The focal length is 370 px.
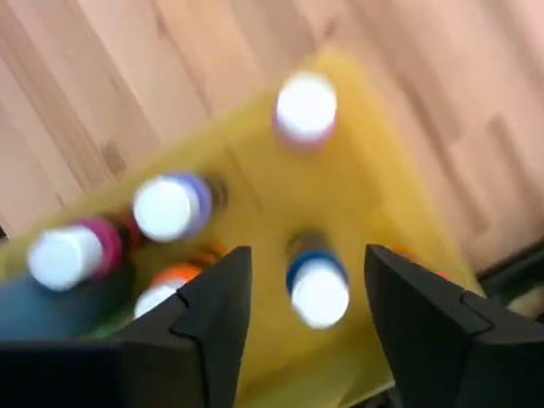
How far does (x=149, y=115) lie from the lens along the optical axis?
27.0 cm

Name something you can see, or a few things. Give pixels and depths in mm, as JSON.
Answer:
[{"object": "blue bottle", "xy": [317, 290], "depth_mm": 176}]

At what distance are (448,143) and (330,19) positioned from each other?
0.399 feet

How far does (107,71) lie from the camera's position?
0.881ft

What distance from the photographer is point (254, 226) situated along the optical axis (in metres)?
0.275

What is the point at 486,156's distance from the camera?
0.855 ft

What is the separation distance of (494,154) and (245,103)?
184 millimetres

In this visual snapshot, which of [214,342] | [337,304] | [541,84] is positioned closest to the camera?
[214,342]

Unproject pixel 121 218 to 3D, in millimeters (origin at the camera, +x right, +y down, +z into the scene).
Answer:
(-92, 9, 230)

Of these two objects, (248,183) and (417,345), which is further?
(248,183)

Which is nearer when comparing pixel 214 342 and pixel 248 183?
pixel 214 342

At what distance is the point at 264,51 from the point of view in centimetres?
26.1

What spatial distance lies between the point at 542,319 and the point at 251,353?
0.212 m

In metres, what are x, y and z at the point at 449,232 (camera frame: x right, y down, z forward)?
(0.131, 0.021, 0.269)

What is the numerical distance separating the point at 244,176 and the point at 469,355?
223 mm

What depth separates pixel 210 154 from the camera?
27.1 centimetres

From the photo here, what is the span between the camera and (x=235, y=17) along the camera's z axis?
260 mm

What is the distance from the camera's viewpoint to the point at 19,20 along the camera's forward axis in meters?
0.267
